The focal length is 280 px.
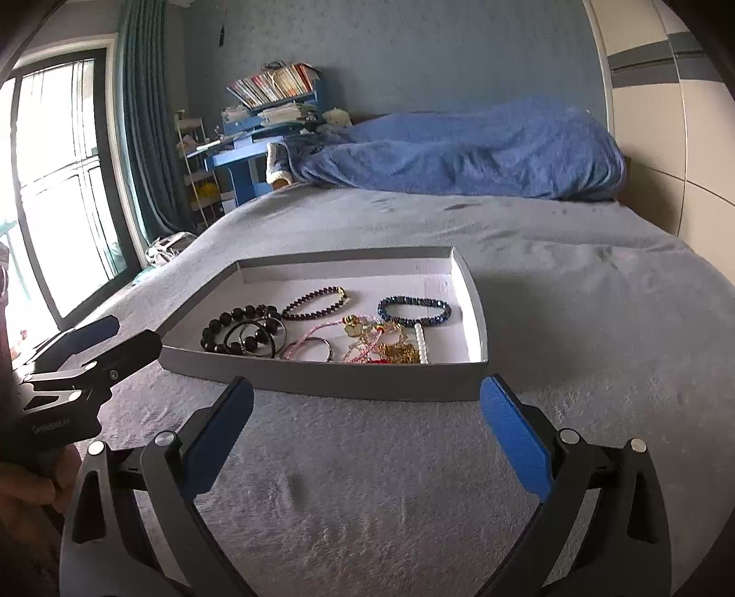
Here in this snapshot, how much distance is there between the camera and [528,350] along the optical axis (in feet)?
0.668

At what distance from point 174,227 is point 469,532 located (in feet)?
7.145

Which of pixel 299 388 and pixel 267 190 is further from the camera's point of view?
pixel 267 190

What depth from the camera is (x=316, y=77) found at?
1364mm

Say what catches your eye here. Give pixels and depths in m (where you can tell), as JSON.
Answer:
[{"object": "shallow grey box lid", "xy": [322, 381], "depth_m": 0.182}, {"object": "dark purple bracelet", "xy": [315, 303]}, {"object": "blue bracelet", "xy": [414, 311]}, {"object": "large black bead bracelet", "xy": [239, 329]}, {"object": "grey bedspread", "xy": [574, 322], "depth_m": 0.222}, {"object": "tangled gold chain", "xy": [400, 352]}]

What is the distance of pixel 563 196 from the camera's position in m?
0.696

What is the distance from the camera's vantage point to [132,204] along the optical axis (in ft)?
4.574

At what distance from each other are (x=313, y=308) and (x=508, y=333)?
0.197 m

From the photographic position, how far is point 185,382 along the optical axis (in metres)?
0.214

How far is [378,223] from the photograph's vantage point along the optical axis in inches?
21.70

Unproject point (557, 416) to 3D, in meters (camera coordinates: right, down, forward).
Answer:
(0.129, 0.077, 0.144)

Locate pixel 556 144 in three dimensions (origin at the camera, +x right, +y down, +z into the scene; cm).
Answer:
(64.7, -52.6, 67.4)

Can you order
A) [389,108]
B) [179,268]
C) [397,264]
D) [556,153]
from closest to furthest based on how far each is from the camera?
[397,264]
[179,268]
[556,153]
[389,108]

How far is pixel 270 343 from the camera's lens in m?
0.253

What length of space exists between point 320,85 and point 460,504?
197.0 cm

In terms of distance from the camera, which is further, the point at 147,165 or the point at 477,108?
the point at 147,165

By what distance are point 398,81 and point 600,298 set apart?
5.716ft

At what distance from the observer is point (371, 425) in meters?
0.169
